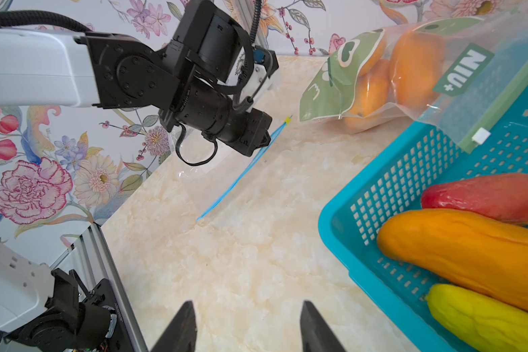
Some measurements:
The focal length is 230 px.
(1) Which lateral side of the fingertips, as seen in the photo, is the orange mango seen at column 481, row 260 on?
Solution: right
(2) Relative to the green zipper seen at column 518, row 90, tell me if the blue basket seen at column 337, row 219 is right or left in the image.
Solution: left
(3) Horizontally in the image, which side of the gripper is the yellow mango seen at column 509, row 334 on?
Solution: right
